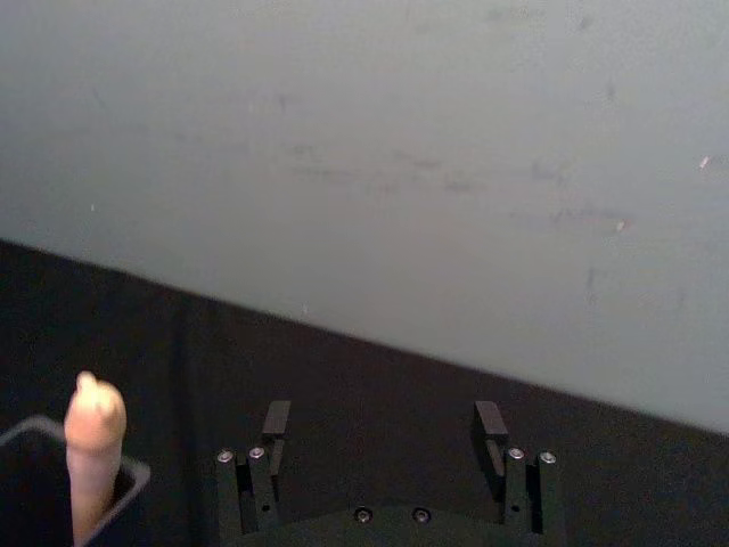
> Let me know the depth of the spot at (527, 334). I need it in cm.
I'd say 39.1 cm.
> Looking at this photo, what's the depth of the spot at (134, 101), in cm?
44.6 cm, roughly.
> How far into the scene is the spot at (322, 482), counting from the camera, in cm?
Looks like 31.2 cm.
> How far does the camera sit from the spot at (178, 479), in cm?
Roughly 31.2 cm from the viewpoint.
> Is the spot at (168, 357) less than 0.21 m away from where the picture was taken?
no
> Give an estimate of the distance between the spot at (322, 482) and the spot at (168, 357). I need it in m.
Close to 0.198 m.
